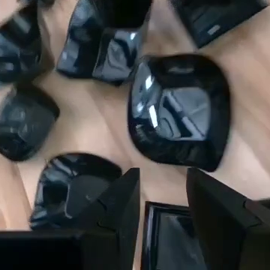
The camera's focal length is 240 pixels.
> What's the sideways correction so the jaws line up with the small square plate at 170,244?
Right: 1.0 centimetres.
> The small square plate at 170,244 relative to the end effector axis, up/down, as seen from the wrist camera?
Down: 8.4 centimetres.
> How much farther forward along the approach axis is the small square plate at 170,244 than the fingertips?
4.6 centimetres.
